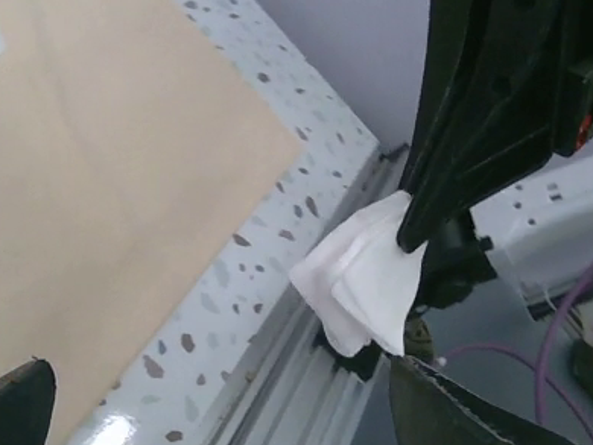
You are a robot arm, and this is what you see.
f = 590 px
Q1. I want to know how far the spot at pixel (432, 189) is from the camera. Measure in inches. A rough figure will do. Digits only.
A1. 10

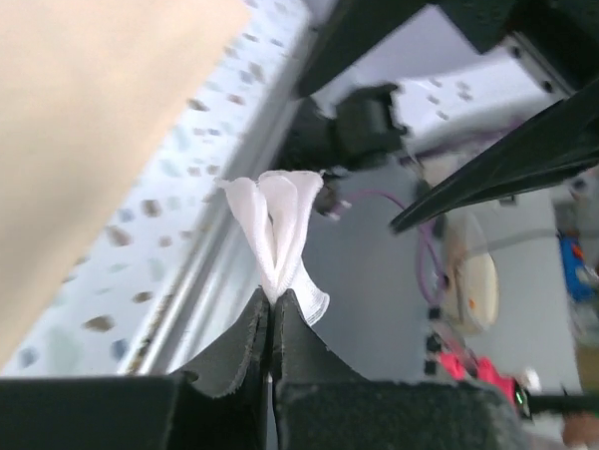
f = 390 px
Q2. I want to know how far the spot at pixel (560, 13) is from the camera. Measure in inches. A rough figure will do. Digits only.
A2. 6

